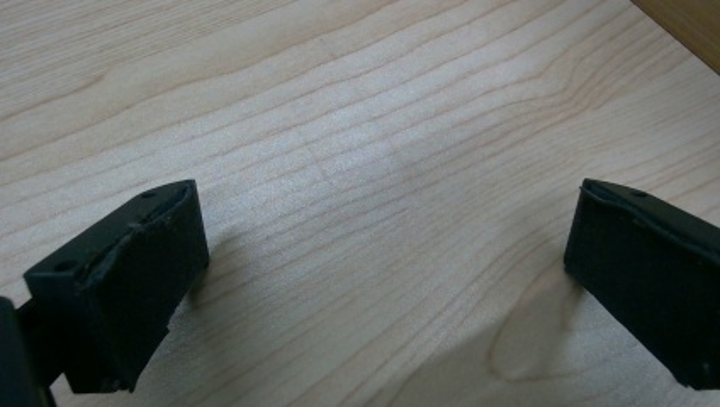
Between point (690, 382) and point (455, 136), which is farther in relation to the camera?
point (455, 136)

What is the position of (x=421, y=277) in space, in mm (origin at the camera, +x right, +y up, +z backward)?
(16, -19, -94)

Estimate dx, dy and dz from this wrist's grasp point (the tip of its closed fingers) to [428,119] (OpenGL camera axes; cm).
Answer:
(1.1, 2.8, 0.0)

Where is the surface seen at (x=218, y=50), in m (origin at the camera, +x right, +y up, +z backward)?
(-0.047, 0.051, -0.121)

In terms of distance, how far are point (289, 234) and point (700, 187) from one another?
0.381 feet

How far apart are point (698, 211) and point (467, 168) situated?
2.53 inches

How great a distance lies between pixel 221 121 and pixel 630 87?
0.425ft

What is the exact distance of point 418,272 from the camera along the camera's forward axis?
0.310ft

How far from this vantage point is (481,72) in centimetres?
11.9

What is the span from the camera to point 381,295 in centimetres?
9.2

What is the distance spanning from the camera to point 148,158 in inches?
4.17

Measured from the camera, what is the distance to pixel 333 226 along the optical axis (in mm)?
99

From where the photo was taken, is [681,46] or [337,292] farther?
[681,46]

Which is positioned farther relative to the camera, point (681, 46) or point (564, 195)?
point (681, 46)

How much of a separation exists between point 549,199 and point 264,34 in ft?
0.34

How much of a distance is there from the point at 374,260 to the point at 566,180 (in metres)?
0.06

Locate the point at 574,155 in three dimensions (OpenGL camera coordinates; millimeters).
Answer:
(63, 14, -108)

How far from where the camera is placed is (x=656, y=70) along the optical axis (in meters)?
0.12

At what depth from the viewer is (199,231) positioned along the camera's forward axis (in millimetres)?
82

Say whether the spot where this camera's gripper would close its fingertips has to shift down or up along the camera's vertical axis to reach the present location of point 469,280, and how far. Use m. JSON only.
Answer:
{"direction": "down", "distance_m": 0.018}

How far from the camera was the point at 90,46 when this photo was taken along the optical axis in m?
0.12

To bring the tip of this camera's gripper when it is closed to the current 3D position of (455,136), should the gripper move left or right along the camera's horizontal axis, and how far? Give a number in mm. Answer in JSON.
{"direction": "right", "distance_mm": 19}

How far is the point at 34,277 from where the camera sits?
2.06 inches

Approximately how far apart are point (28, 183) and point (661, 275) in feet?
0.49

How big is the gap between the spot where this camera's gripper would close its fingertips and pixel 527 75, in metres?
0.06

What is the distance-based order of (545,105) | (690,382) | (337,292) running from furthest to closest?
(545,105)
(337,292)
(690,382)

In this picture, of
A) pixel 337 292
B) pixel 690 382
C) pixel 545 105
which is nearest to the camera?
pixel 690 382
